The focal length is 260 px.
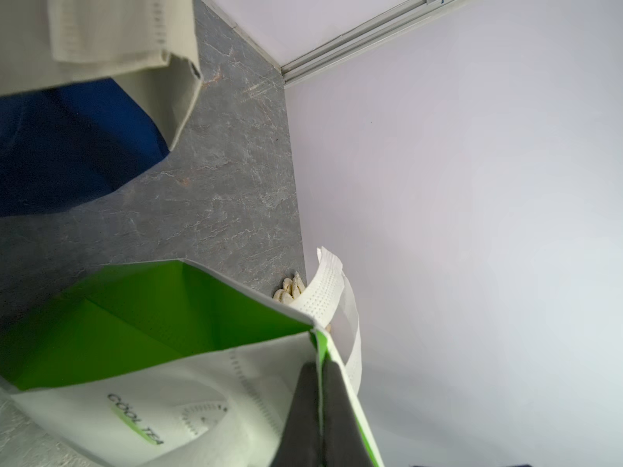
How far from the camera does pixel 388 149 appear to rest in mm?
597

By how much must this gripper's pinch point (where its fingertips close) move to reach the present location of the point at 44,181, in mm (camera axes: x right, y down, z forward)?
(-190, -84, 91)

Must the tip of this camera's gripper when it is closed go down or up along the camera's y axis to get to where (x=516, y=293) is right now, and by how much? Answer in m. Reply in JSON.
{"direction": "down", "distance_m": 0.060}

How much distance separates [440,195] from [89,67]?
0.59 meters

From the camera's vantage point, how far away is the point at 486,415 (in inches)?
21.44

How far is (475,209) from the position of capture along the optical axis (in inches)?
20.94

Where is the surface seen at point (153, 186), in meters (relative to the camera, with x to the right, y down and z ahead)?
(-0.194, -0.055, 0.323)

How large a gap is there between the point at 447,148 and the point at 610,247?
313mm

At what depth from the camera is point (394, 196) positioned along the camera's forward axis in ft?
1.96

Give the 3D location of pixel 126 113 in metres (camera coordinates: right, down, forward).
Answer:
(-0.093, -0.057, 0.132)

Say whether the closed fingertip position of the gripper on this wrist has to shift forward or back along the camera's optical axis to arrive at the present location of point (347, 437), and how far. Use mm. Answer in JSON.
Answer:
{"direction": "back", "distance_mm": 31}

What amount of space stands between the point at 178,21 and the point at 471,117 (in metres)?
0.60

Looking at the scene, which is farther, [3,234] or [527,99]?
[527,99]

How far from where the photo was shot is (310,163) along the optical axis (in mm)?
680

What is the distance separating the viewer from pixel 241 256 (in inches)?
17.36

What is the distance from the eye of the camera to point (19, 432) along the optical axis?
0.21 meters

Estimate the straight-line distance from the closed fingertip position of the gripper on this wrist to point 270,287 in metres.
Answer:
0.41

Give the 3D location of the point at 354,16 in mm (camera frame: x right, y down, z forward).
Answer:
(93, -442, 566)

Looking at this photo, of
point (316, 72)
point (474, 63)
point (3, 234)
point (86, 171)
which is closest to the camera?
point (86, 171)

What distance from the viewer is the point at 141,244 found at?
0.30m

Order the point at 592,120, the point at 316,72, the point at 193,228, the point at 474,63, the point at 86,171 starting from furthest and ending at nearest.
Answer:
the point at 316,72 → the point at 474,63 → the point at 592,120 → the point at 193,228 → the point at 86,171

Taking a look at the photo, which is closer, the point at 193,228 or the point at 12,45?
the point at 12,45

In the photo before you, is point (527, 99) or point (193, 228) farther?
point (527, 99)

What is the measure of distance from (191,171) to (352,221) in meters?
0.39

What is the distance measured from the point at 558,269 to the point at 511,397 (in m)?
0.26

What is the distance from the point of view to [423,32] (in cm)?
55.3

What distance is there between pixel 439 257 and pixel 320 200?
0.30 meters
